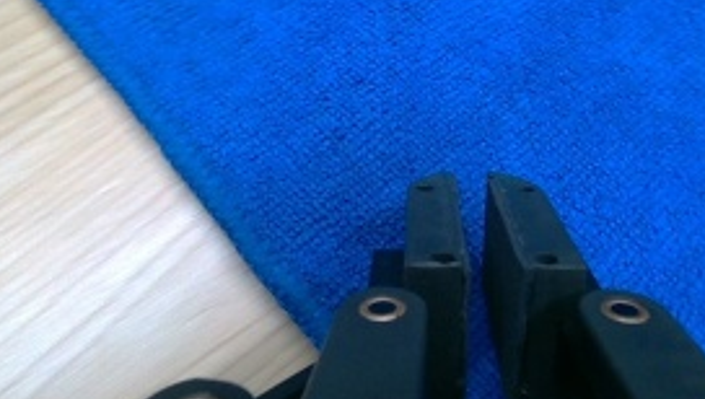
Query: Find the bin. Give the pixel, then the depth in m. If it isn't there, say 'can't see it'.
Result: can't see it
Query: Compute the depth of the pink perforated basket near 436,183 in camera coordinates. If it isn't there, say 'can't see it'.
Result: can't see it
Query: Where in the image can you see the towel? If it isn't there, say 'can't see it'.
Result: 589,45
